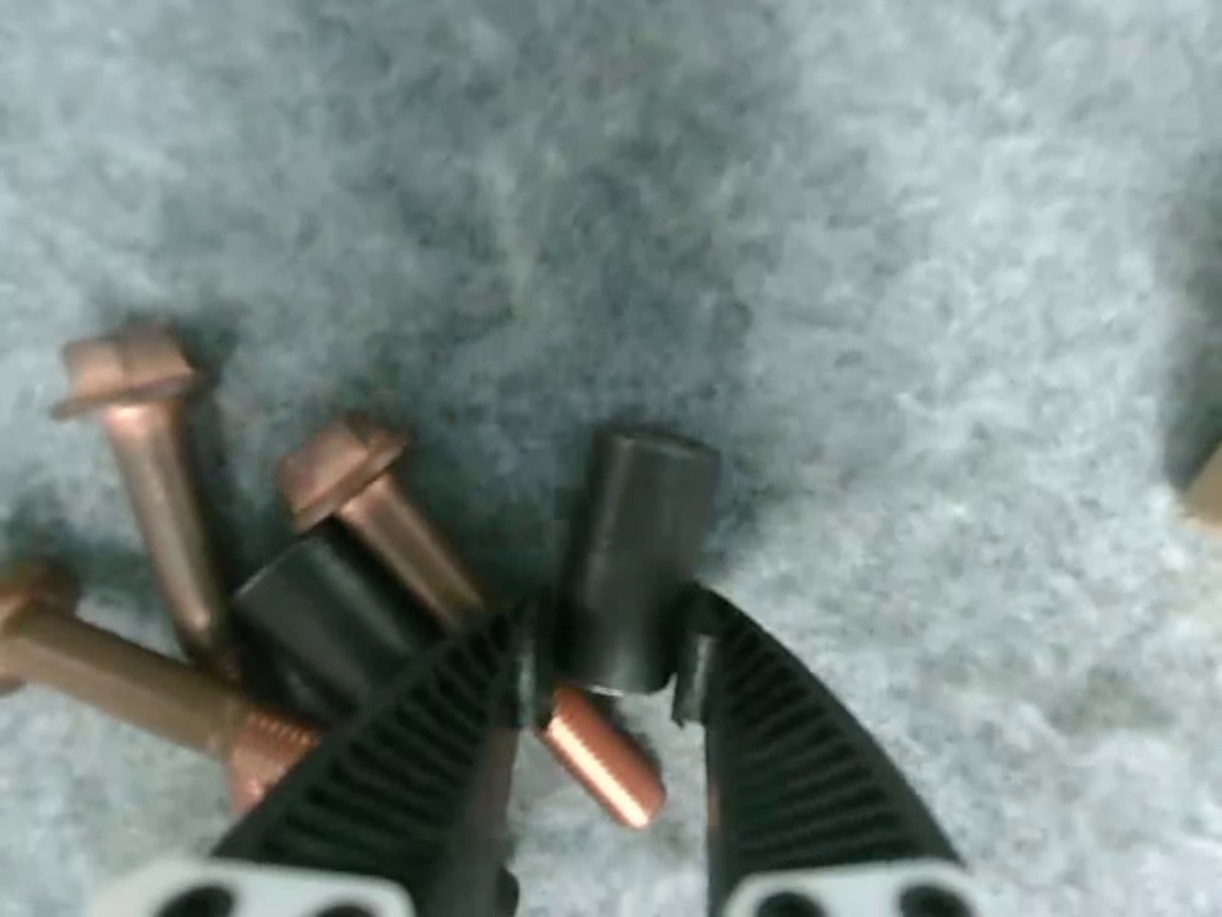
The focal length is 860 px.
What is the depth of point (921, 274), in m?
0.12
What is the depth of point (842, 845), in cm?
8.2
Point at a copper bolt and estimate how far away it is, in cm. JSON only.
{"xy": [392, 518], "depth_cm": 11.4}
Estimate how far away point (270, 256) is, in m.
0.12
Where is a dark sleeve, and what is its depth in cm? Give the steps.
Position in the image: (634, 545)
Edges: (599, 690), (664, 432)
Apparent span = √((664 - 599)² + (690 - 432)²) = 266 px
Actual span ≈ 3.5 cm
Distance from the camera = focal length × actual span / apparent span = 860 × 3.5 / 266 = 11.3 cm
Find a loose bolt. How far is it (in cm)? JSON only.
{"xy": [155, 480], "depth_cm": 11.5}
